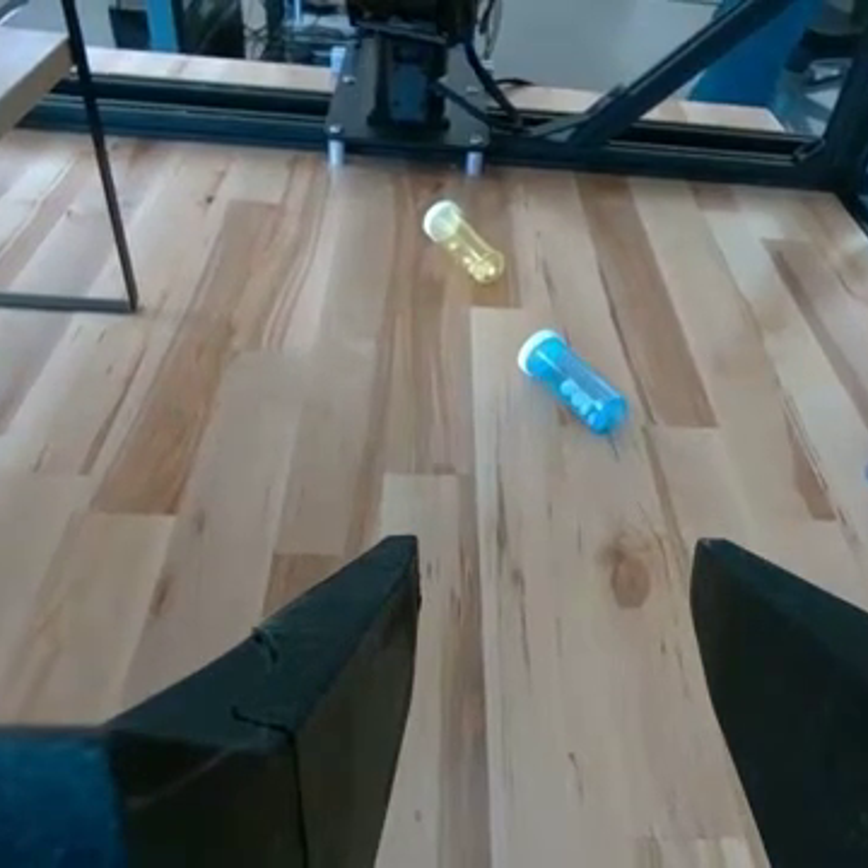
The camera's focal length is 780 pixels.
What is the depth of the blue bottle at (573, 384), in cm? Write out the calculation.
Physical size: about 6.7 cm
Endpoints: (527, 340), (616, 425)
Size in pixels = sqrt((616 - 527)^2 + (425 - 340)^2) = 123 px
Depth = focal length * physical size / size in pixels = 780 * 6.7 / 123 = 42.5 cm
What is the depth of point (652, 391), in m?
0.440
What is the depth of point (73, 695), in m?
0.279
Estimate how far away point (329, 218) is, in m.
0.541
